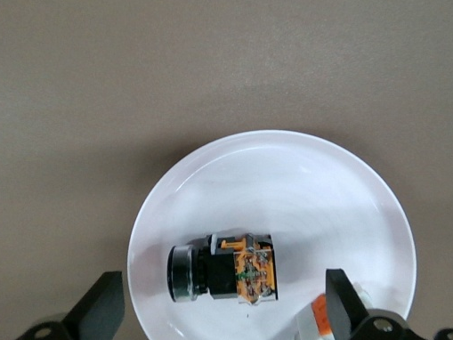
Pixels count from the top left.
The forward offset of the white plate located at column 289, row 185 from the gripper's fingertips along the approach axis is 65 mm.
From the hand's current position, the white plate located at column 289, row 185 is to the right.
